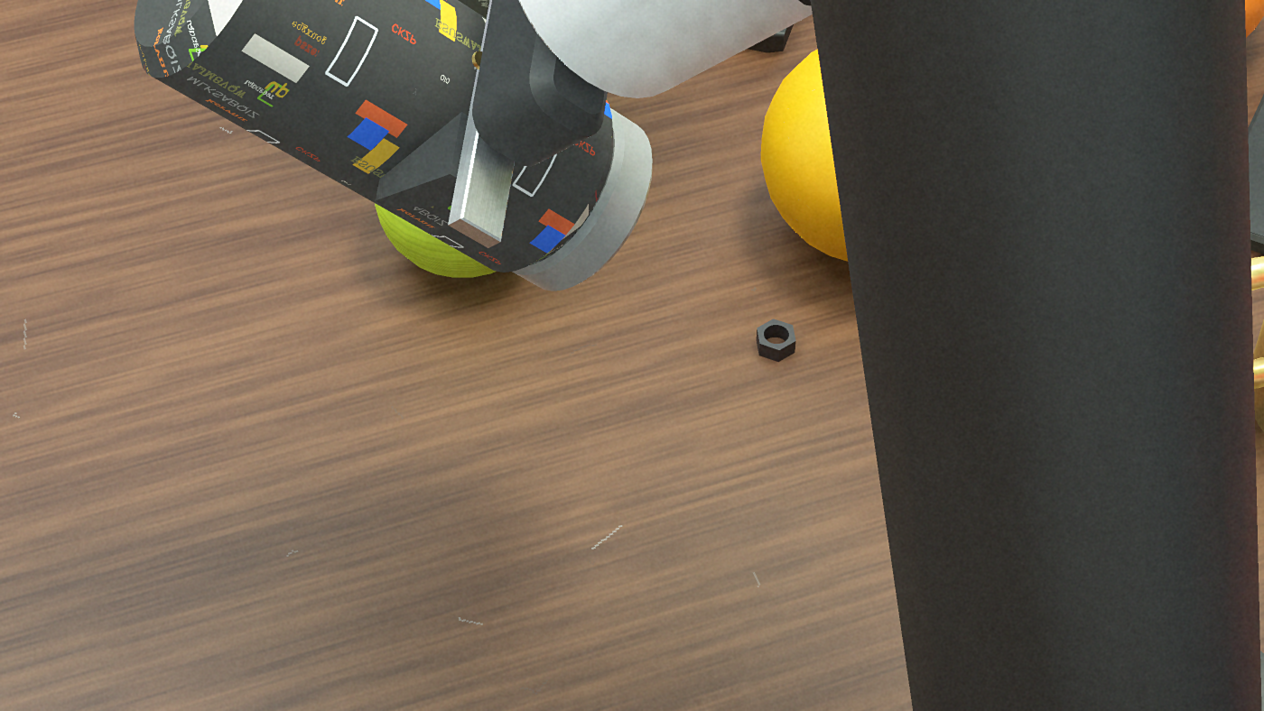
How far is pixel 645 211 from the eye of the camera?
907mm

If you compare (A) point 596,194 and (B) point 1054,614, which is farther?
(A) point 596,194

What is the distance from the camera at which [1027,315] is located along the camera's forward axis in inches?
17.11

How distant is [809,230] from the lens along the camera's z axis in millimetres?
860

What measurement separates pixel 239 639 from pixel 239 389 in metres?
0.105

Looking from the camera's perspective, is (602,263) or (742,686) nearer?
(602,263)

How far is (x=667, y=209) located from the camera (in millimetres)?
908

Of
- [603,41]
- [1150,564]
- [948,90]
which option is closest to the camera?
[948,90]

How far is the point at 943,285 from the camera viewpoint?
1.436ft

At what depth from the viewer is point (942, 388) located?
0.455m

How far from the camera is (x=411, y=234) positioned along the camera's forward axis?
852 millimetres

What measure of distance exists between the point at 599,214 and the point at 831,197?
0.549 feet

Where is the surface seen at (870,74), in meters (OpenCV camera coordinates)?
(0.041, -0.049, 0.420)

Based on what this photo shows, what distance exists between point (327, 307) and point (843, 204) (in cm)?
44.5

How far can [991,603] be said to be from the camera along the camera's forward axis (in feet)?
1.579

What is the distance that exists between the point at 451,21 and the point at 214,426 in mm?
230

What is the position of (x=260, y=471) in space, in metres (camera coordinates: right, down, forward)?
(-0.126, 0.039, 0.827)
